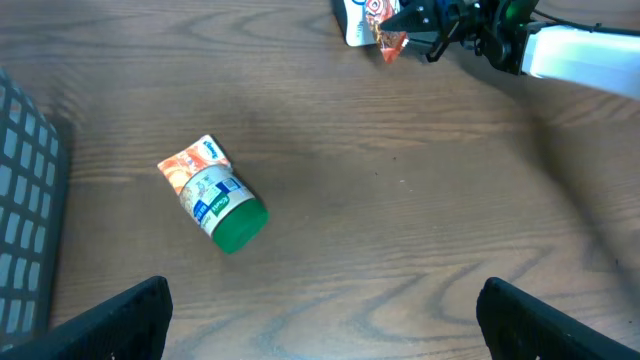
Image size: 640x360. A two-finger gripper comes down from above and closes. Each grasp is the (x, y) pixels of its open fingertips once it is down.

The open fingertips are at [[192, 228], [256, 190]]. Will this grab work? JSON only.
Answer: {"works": true}

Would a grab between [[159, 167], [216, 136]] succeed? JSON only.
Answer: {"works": false, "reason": "off_balance"}

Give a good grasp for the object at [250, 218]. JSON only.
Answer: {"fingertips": [[176, 213], [241, 172]]}

